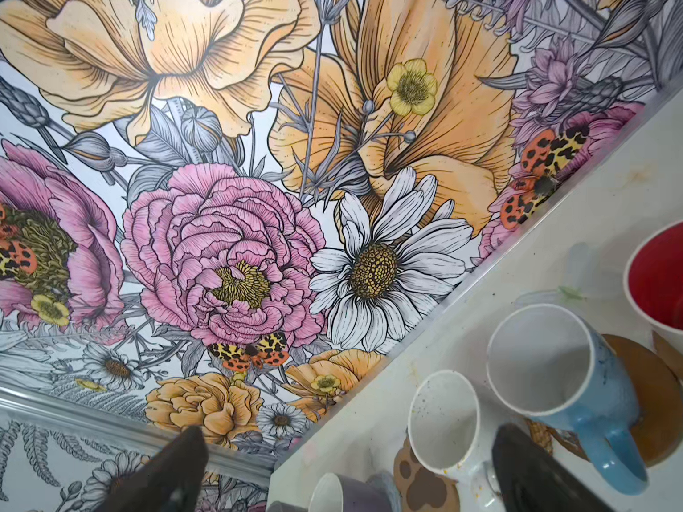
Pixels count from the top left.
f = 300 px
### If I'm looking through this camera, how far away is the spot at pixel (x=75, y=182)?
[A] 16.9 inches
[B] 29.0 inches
[A]

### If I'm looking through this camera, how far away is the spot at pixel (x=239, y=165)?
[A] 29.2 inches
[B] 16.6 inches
[B]

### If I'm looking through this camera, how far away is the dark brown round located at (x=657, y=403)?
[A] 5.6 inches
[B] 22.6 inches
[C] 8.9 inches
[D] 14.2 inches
[C]

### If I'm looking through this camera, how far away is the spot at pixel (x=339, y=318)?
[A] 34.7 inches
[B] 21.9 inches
[B]

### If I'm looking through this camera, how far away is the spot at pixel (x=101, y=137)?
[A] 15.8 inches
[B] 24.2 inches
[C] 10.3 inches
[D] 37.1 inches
[A]

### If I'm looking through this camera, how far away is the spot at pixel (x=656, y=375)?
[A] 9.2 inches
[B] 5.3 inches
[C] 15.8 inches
[A]

